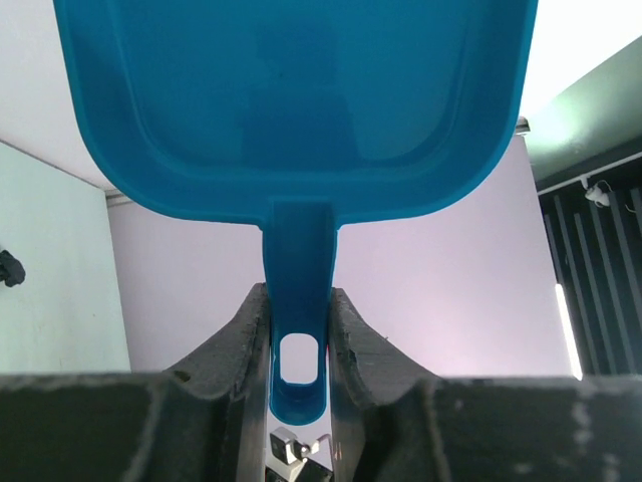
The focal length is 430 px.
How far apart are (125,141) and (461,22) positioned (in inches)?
3.84

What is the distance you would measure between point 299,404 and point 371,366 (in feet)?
0.224

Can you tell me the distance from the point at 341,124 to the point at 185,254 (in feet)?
2.813

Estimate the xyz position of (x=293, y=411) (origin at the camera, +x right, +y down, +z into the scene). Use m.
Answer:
(-0.009, 0.054, 0.137)

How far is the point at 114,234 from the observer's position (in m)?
0.918

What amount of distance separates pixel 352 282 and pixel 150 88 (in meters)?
0.843

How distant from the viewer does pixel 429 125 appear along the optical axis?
0.413 feet

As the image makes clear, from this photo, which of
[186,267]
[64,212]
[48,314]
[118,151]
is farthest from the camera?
[186,267]

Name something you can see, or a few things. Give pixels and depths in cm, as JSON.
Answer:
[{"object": "pan", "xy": [293, 100], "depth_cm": 12.2}]

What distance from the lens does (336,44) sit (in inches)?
4.66

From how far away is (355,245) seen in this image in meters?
0.951

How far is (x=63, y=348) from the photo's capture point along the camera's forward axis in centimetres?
62.1

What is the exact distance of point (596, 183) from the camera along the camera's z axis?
2.663 metres

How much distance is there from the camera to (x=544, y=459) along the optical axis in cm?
3.0

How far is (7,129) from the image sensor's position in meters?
0.540

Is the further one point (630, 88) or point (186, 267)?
point (630, 88)

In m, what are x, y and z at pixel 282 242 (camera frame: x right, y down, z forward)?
(-0.011, 0.000, 0.122)

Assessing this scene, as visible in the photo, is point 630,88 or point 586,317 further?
point 586,317
